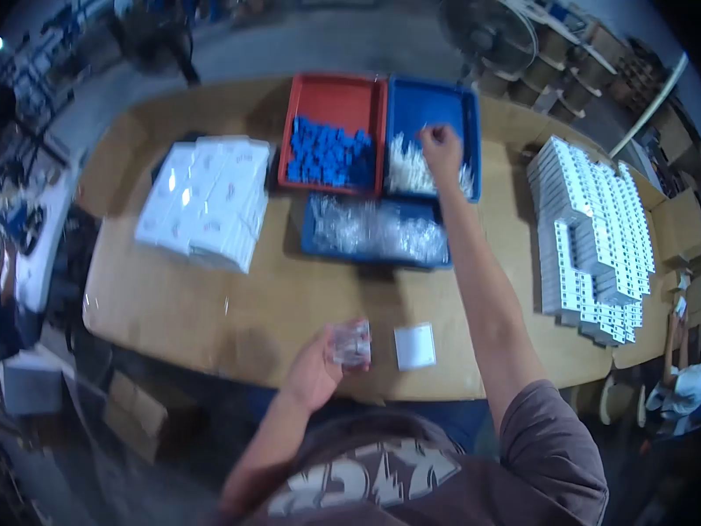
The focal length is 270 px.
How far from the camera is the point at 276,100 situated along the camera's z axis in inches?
28.12

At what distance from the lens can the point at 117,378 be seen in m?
0.830

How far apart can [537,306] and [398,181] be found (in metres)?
0.499

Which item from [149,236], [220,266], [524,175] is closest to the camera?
[149,236]

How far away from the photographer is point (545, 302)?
0.580 metres

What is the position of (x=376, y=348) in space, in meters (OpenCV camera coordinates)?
(0.058, 0.185, 0.565)

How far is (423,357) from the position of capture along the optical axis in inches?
21.84

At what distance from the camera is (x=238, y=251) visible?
0.530 m

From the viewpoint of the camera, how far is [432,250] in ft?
1.966

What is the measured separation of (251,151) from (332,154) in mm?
189

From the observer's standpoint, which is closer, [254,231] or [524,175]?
[254,231]

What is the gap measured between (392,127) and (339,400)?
68.9 cm

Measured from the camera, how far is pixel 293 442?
1.108 feet

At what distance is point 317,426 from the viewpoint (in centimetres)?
46.8

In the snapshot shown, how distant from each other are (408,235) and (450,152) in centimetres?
22.6

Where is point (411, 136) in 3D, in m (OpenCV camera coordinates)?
(0.155, -0.310, 0.605)

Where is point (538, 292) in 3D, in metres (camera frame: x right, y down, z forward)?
(0.517, 0.076, 0.607)

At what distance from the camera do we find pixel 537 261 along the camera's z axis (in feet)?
2.065

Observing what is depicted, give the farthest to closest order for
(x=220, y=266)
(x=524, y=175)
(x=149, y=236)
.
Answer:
(x=524, y=175), (x=220, y=266), (x=149, y=236)

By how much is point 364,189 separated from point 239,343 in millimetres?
459

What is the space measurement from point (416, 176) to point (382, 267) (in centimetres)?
22.9

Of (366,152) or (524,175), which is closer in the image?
(366,152)
